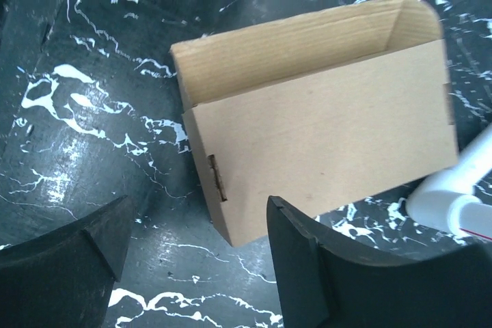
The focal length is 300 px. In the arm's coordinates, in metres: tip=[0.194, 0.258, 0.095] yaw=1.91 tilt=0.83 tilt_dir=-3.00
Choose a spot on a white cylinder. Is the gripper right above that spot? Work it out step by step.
White cylinder: at (480, 215)
Where the gripper would land: (180, 183)
Error right in the image ~ 0.204 m
Error up in the image ~ -0.021 m
Image right, in the arm's axes = (cos(yaw), sin(yaw)) = (cos(1.91), sin(1.91)) = (-0.333, 0.943)
Image up, in the arm's axes = (-sin(yaw), cos(yaw)) = (-0.943, -0.333)
Move = error right * image right + error up * image up = 0.204 * (-0.333, 0.943) + (-0.021) * (-0.943, -0.333) = (-0.048, 0.199) m
Target = tip + move = (0.194, 0.258) + (-0.048, 0.199) = (0.146, 0.457) m
Distance to move = sqrt((-0.048)**2 + 0.199**2) = 0.205 m
Lined up (within 0.02 m)? 0.205 >= 0.02, so no
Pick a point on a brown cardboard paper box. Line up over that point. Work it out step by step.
Brown cardboard paper box: at (319, 122)
Where the gripper would land: (180, 183)
Error right in the image ~ 0.083 m
Error up in the image ~ 0.043 m
Image right, in the arm's axes = (cos(yaw), sin(yaw)) = (cos(1.91), sin(1.91)) = (-0.333, 0.943)
Image up, in the arm's axes = (-sin(yaw), cos(yaw)) = (-0.943, -0.333)
Move = error right * image right + error up * image up = 0.083 * (-0.333, 0.943) + 0.043 * (-0.943, -0.333) = (-0.068, 0.064) m
Target = tip + move = (0.194, 0.258) + (-0.068, 0.064) = (0.126, 0.322) m
Distance to move = sqrt((-0.068)**2 + 0.064**2) = 0.093 m
Already lined up (within 0.02 m)? 0.093 >= 0.02, so no
